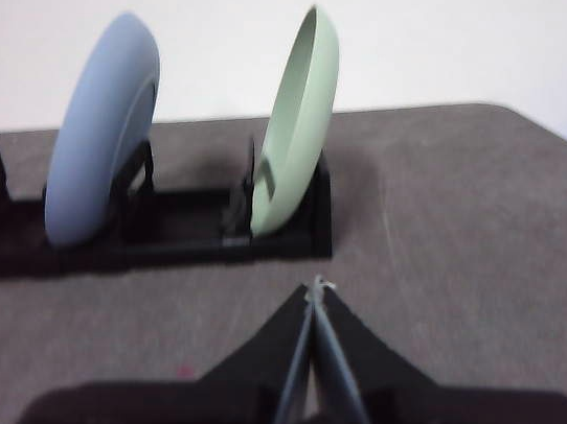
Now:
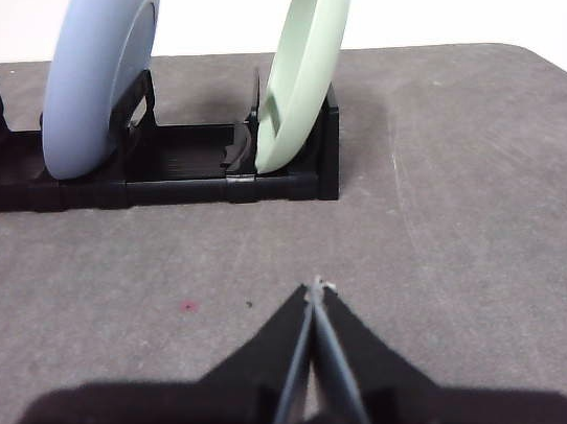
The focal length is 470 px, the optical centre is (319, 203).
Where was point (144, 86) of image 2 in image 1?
[144, 156]
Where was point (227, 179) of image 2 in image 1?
[223, 240]
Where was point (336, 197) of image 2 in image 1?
[329, 257]
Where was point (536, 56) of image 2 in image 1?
[517, 116]
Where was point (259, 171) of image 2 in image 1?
[255, 234]
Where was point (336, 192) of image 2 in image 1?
[329, 252]
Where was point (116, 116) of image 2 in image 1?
[117, 184]
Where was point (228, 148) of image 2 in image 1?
[224, 211]
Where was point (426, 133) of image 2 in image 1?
[415, 191]
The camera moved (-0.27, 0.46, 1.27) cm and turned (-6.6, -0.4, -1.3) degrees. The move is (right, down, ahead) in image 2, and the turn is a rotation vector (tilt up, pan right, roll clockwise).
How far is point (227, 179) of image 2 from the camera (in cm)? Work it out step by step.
Match in image 1: (223, 240)
Lens distortion: small
Corrected for the turn = (223, 240) rotated by (6.6, 0.4, 1.3) degrees = (226, 184)
Shift in y = 184 - 179 = 5 px, too small to triangulate
Depth ≈ 37.5 cm
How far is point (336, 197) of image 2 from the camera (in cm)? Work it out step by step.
Match in image 1: (329, 257)
Lens distortion: small
Corrected for the turn = (329, 257) rotated by (6.6, 0.4, 1.3) degrees = (332, 203)
Shift in y = 203 - 197 = 6 px, too small to triangulate
Depth ≈ 38.6 cm
